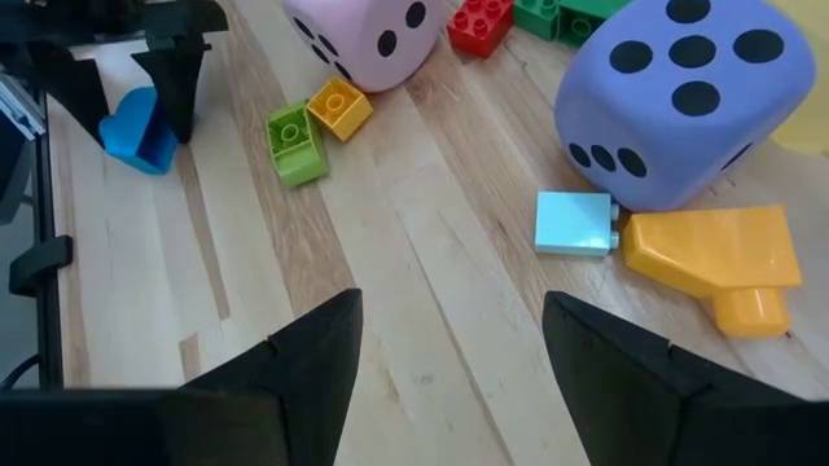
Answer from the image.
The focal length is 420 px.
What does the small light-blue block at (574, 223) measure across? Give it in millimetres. 44
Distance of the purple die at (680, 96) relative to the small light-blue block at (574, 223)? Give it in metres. 0.080
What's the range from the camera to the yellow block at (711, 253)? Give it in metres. 0.193
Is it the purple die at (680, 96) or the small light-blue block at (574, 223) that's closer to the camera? purple die
